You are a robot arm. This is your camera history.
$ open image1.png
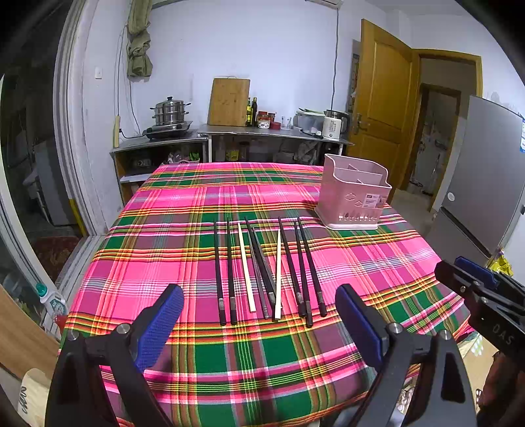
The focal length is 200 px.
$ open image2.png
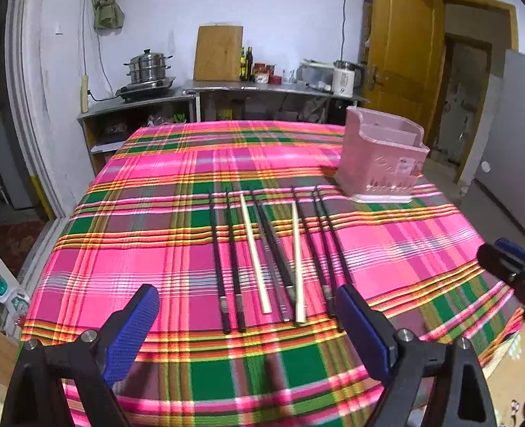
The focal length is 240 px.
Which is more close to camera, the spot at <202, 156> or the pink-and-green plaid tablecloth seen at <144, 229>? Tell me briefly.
That would be the pink-and-green plaid tablecloth seen at <144, 229>.
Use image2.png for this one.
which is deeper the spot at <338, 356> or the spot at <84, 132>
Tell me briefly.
The spot at <84, 132> is farther.
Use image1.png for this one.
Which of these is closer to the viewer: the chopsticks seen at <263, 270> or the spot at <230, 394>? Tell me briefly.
The closer one is the spot at <230, 394>.
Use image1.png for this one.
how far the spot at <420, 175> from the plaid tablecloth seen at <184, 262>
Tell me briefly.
They're about 410.5 cm apart.
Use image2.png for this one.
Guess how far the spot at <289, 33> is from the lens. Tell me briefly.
Depth: 136.8 cm.
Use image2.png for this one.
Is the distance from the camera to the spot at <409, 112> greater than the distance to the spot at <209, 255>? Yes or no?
yes
